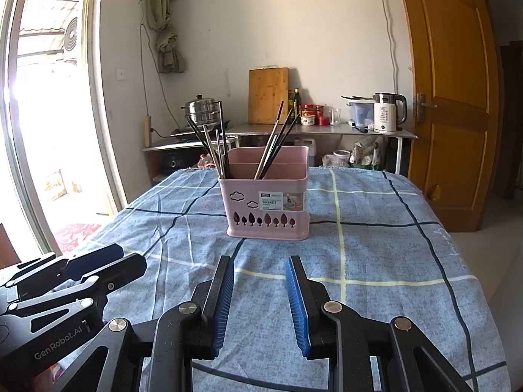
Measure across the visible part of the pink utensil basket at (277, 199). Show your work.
Actual size ≈ 13.9 cm
Opposite edges: (221, 194), (305, 192)
Apparent size = √((305 − 221)² + (194 − 192)²) = 84 px
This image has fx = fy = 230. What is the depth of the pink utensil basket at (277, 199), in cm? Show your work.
Distance from the camera = focal length × actual size ÷ apparent size = 230 × 13.9 ÷ 84 = 38.1 cm
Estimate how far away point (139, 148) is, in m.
1.523
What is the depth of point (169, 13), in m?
1.366
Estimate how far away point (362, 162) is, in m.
1.551
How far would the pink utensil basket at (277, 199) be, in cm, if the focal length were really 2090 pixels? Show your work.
Distance from the camera = focal length × actual size ÷ apparent size = 2090 × 13.9 ÷ 84 = 345.8 cm
